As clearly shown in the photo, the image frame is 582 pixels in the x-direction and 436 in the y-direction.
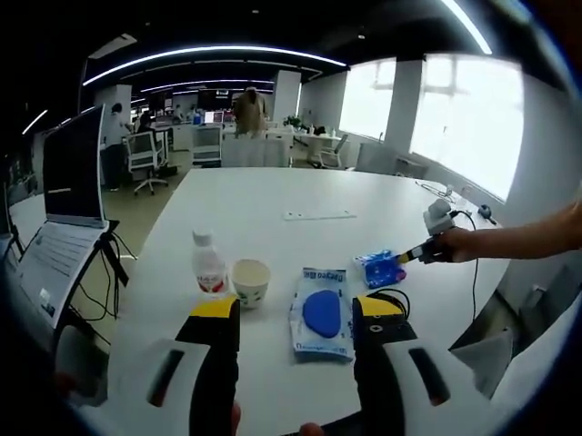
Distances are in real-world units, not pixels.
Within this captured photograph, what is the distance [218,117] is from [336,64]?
3.40 metres

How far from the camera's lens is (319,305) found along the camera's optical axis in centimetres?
35.5

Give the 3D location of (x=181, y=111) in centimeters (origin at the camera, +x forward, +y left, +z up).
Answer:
(513.4, 407.4, 374.0)

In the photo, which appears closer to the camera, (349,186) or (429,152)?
(349,186)

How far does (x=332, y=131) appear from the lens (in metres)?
3.91

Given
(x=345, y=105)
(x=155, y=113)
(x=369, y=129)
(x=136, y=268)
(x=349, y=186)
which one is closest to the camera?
(x=136, y=268)

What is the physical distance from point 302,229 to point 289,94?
6353 mm

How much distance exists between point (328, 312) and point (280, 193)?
59.2 cm

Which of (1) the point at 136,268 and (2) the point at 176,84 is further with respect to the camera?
(2) the point at 176,84

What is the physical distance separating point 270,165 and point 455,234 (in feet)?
3.90

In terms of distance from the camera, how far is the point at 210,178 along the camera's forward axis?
3.000ft

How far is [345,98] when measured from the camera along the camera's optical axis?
13.835ft

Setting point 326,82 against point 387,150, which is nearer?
point 387,150

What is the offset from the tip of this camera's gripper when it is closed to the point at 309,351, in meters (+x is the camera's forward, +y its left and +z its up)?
(0.128, -0.023, -0.164)

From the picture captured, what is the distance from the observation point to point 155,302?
0.29 metres

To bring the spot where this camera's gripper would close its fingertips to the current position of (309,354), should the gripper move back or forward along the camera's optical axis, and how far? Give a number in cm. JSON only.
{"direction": "forward", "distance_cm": 14.3}

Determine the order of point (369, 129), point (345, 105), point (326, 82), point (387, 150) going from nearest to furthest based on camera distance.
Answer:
point (387, 150)
point (369, 129)
point (345, 105)
point (326, 82)

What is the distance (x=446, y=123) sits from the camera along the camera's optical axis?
1.91m

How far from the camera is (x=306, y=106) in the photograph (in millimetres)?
6241

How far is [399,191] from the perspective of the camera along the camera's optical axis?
114.0 centimetres

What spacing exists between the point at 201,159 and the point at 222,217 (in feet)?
7.23

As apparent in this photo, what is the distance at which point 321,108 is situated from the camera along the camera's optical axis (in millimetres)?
5352

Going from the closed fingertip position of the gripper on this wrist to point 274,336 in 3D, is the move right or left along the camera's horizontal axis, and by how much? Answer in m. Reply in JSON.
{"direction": "left", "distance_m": 0.037}

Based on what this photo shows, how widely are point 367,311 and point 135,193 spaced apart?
358.0 cm

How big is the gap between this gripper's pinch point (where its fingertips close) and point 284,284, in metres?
0.30

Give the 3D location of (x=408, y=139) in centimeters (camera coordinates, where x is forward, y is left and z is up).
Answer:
(260.3, -185.6, 128.5)

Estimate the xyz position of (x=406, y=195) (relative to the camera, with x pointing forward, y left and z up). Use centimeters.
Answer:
(107.8, -69.6, 13.5)
